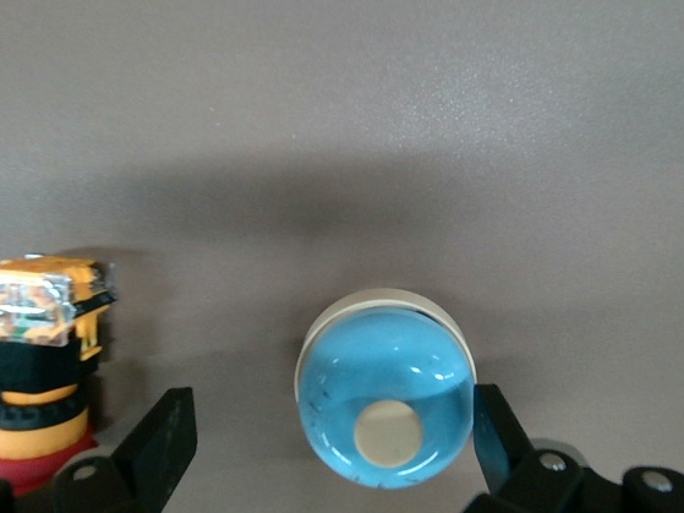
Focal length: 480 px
How far apart are the jaw tips and the switch in cm? No need to be exact. Tell me briefly.
10 cm away.
How far apart are the jaw tips and the bell in cm? No need to be exact. Tell me briefly.
3 cm away.
